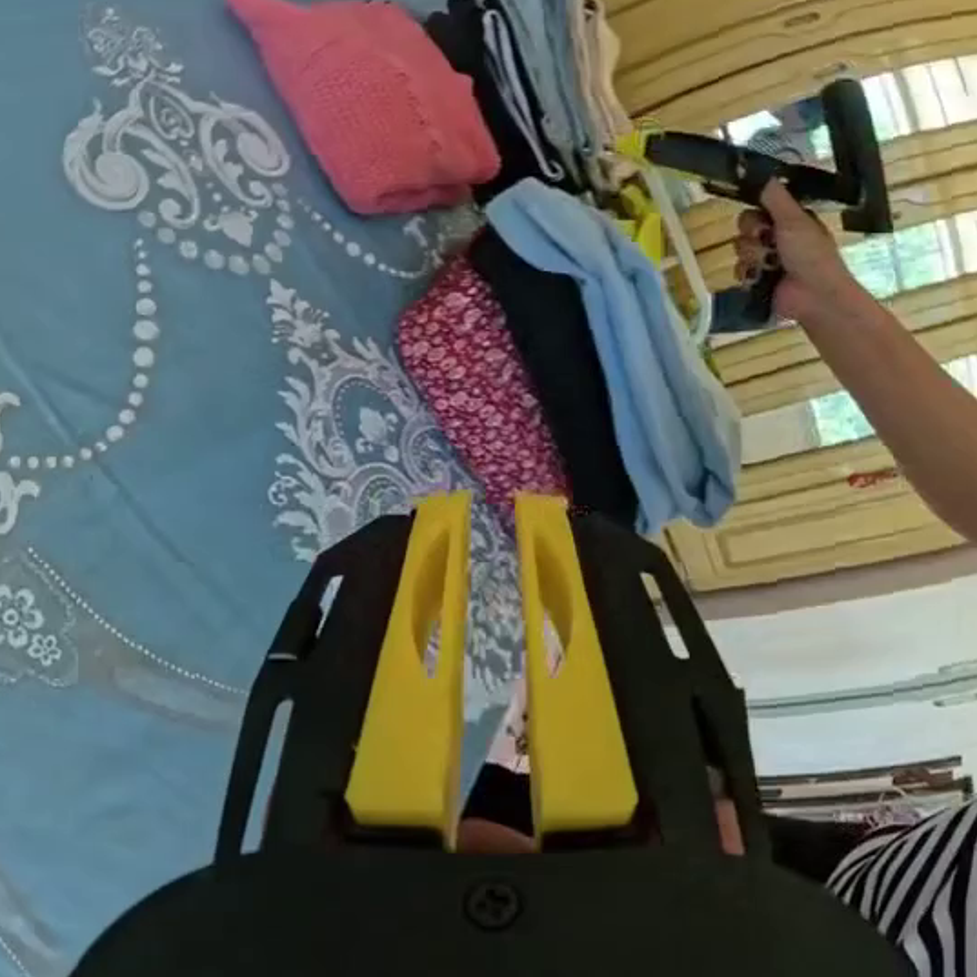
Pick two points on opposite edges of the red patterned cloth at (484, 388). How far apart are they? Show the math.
Real size ~ 10.2 cm
Edge pixels: (432, 410), (525, 372)
Size in the image = sqrt((525 - 432)**2 + (410 - 372)**2) = 100 px
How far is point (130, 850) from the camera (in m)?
0.232
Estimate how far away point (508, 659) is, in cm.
57.4
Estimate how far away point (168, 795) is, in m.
0.265
